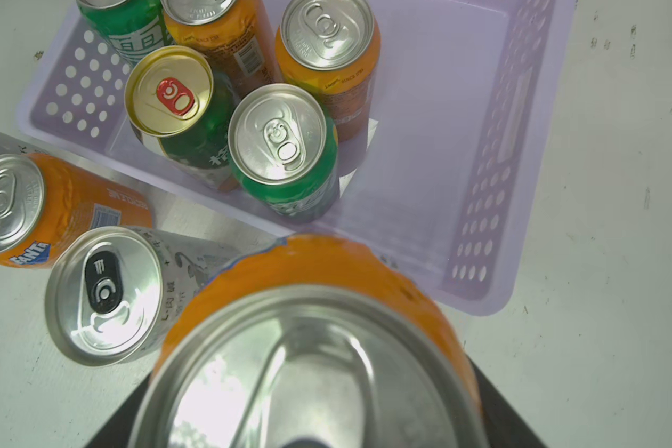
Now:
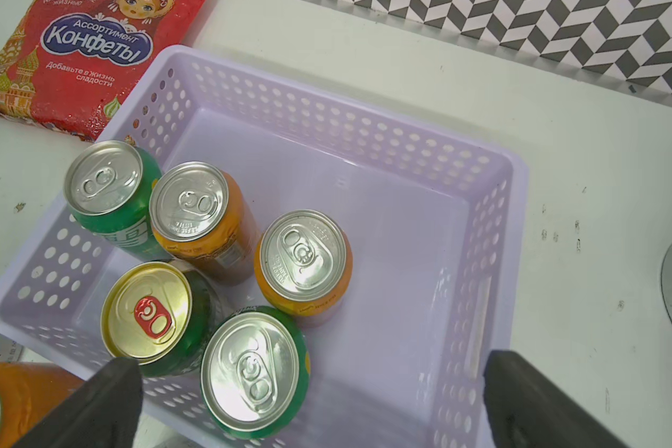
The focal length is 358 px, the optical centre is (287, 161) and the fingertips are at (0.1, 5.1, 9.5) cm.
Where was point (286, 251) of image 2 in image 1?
[309, 26]
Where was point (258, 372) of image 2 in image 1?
[285, 135]
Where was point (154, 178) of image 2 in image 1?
out of view
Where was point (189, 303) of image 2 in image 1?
[210, 83]
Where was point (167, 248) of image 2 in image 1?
[183, 41]
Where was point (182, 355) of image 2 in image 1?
[208, 135]
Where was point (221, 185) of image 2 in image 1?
out of view
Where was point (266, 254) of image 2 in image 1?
[287, 32]
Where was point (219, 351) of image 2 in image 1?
[245, 121]
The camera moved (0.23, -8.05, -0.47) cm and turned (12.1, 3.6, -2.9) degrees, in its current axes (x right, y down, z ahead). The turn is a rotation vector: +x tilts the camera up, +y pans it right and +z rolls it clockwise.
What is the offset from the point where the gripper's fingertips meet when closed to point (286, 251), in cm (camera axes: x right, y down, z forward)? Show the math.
Same point in image 1: (309, 26)
Lens distortion: small, but non-square pixels can throw off triangulation
Estimated depth ≈ 22.6 cm
Right of the camera ≈ -0.1 cm
Down from the camera ≈ 5.3 cm
Offset = (right, down, depth) - fingertips = (-0.1, 5.3, 22.6) - (0.1, 5.1, 9.5) = (-0.2, 0.2, 13.1) cm
Between the fingers? no
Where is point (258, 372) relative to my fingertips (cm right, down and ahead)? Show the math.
Same point in image 1: (285, 135)
Lens distortion: small, but non-square pixels can throw off triangulation
Estimated depth ≈ 19.8 cm
Right of the camera ≈ -1.6 cm
Down from the camera ≈ 10.9 cm
Offset = (right, down, depth) - fingertips = (-1.6, 10.9, 19.8) - (0.1, 5.1, 9.5) = (-1.7, 5.8, 10.3) cm
Between the fingers? no
